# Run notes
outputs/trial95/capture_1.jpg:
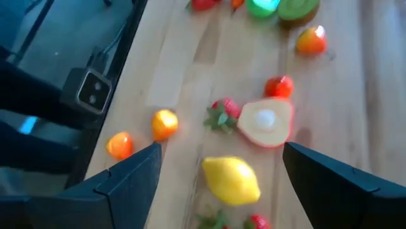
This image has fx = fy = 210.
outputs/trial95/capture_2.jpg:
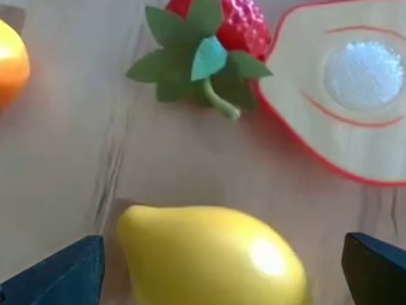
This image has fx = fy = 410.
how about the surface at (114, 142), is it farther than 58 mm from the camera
yes
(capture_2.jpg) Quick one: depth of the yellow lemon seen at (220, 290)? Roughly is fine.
Maybe 95 mm.
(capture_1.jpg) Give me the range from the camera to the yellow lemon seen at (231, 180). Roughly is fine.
Close to 191 mm.
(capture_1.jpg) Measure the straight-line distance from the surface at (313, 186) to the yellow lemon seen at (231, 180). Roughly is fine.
Around 116 mm, point to point.
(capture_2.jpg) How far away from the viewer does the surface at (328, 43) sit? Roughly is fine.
That's 117 mm.
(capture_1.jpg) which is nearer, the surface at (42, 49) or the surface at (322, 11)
The surface at (322, 11) is closest.
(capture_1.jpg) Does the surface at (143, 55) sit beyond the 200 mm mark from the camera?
yes
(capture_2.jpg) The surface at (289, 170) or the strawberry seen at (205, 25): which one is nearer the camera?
The strawberry seen at (205, 25) is nearer the lens.
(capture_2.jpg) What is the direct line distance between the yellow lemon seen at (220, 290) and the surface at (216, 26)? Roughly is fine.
Roughly 68 mm.
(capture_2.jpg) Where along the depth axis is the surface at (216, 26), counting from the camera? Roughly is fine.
I'd estimate 110 mm.
